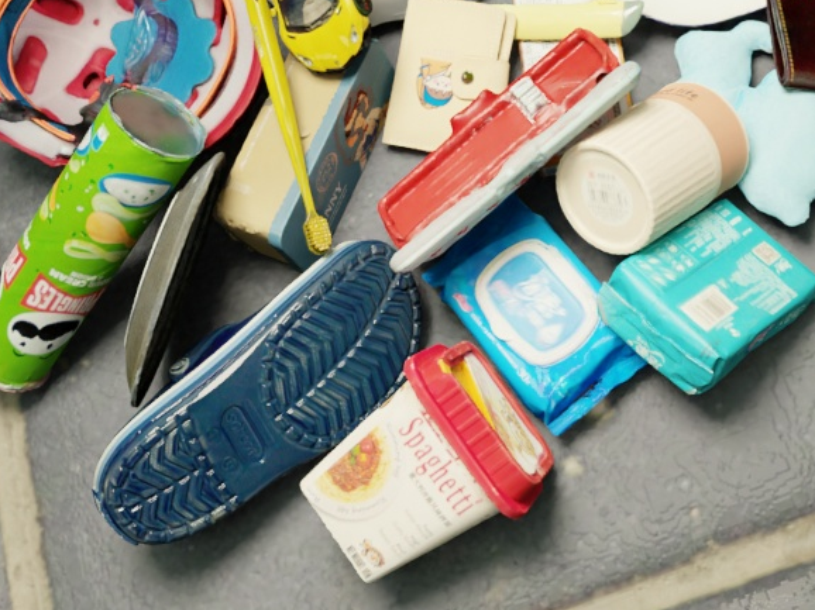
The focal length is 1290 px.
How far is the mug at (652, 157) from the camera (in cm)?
85.5
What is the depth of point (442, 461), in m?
0.76
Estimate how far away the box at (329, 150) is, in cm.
93.4
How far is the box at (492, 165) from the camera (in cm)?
86.4
